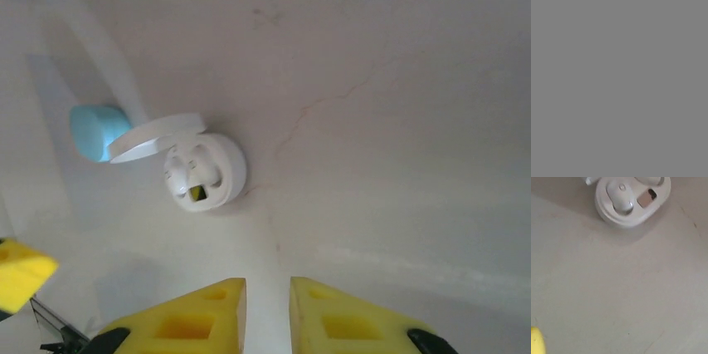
1. Give me the range from the camera to the white charging case @ (x=624, y=191). Tell me briefly.
0.173 meters or so.
2. Give me the range from the camera to point (x=665, y=262). Tell me briefly.
0.199 meters or so.
3. Give me the range from the camera to point (x=665, y=277). Tell me briefly.
0.198 meters or so.
4. Give me the range from the camera to point (x=707, y=238). Tell me briefly.
0.213 meters or so.
5. Give me the range from the camera to point (x=636, y=306). Tell me briefly.
0.189 meters or so.
6. Give me the range from the camera to point (x=584, y=211). Tell me briefly.
0.187 meters or so.
7. Camera distance of point (x=641, y=177)? Tell me briefly.
Estimated at 0.182 meters.
